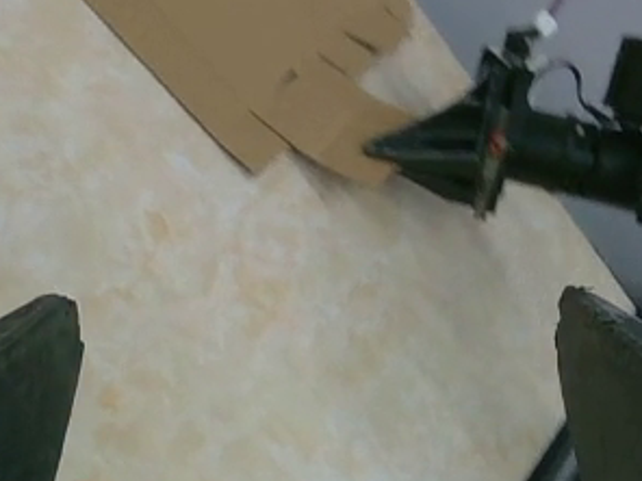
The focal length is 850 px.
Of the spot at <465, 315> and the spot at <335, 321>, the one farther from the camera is the spot at <465, 315>.
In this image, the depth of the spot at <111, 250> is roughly 469 millimeters.
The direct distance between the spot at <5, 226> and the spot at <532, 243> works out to 471 millimeters.
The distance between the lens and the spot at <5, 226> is 434 millimeters.
